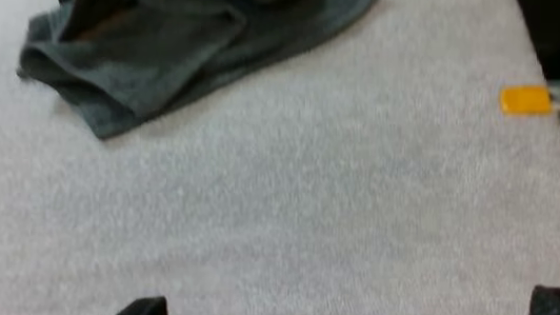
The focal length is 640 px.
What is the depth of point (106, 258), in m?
0.418
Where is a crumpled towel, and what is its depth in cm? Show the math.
Pixel: (178, 15)
Edges: (26, 34), (338, 34)
Size in pixels = 338 - 26 = 312 px
True size ≈ 25.6 cm
Distance from the camera = focal length · true size / size in pixels = 640 · 25.6 / 312 = 52.5 cm
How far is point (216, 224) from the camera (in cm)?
42.1
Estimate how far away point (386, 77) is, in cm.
49.2
